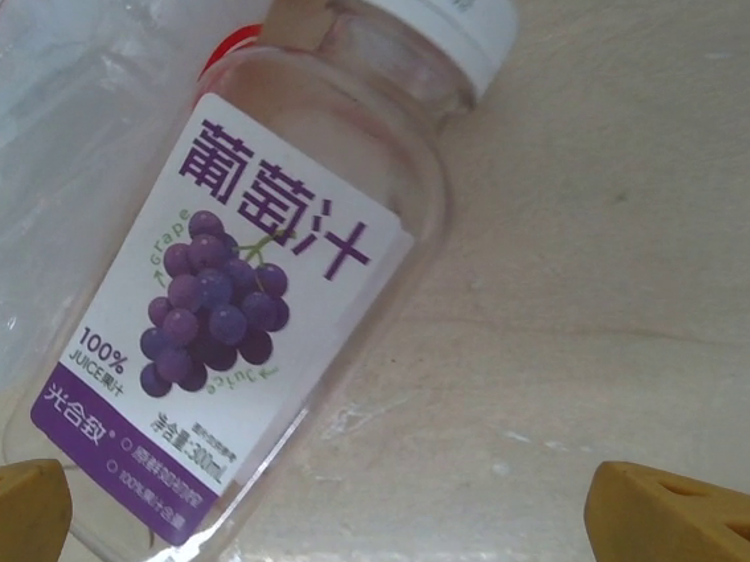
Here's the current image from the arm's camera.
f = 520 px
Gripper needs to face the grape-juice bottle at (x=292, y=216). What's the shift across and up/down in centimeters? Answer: Go 0.7 cm left and 3.9 cm up.
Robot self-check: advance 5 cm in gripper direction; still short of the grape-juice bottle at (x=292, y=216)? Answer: nope
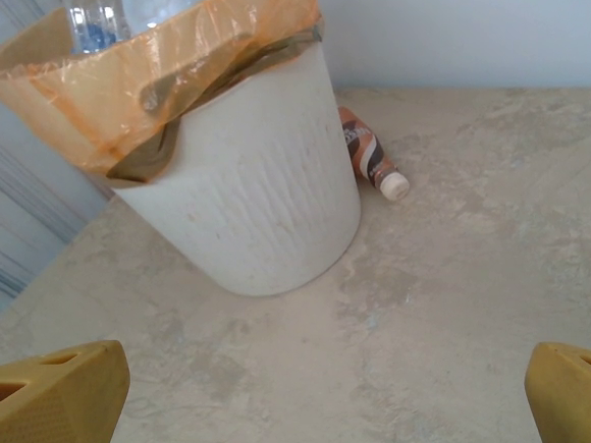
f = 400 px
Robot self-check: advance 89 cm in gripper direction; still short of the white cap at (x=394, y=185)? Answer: nope
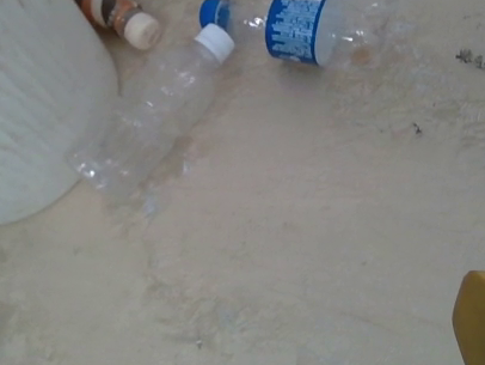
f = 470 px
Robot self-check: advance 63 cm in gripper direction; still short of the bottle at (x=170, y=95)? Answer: nope
